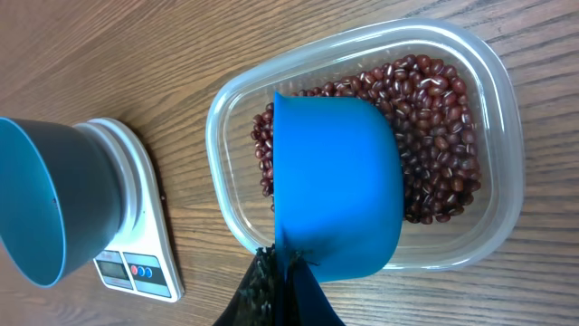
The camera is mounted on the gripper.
Question: Depth order question: does the surface at (148, 248) come after the surface at (545, 249) going away from the camera? Write 1 for yes and 0 for no.
Answer: 1

Question: please estimate depth for the surface at (56, 254)
Answer: 12.9 in

Question: Depth comparison between the surface at (419, 119) and the surface at (245, 177): which is farther?
Answer: the surface at (245, 177)

Question: How far does the camera sit from the surface at (28, 182)?
Answer: 13.5 in

Question: Can you tell how far the surface at (370, 76) is from the camera?
Answer: 6.4 in

